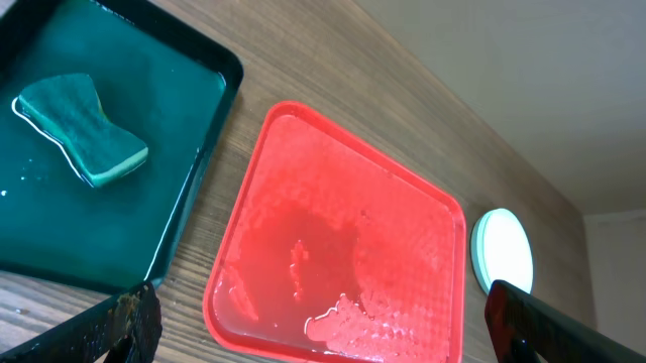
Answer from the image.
### Which of the tray at (335, 287) or the sponge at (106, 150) is nearest the gripper's fingertips?
The sponge

